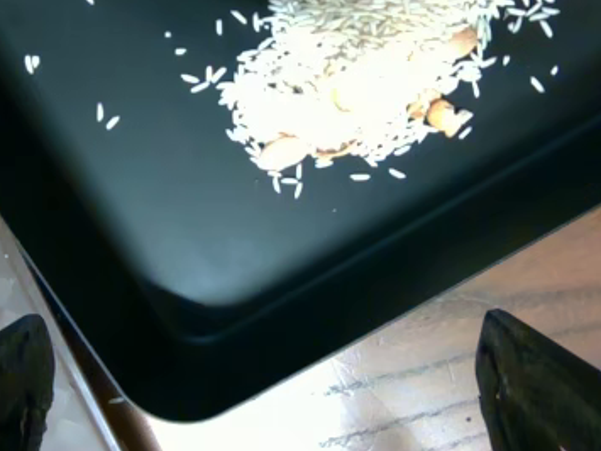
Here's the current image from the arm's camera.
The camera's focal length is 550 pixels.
L/R of the black tray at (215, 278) w.r.t. gripper: Left
the black tray forward offset from the fingertips along the gripper's axis: 10.8 cm
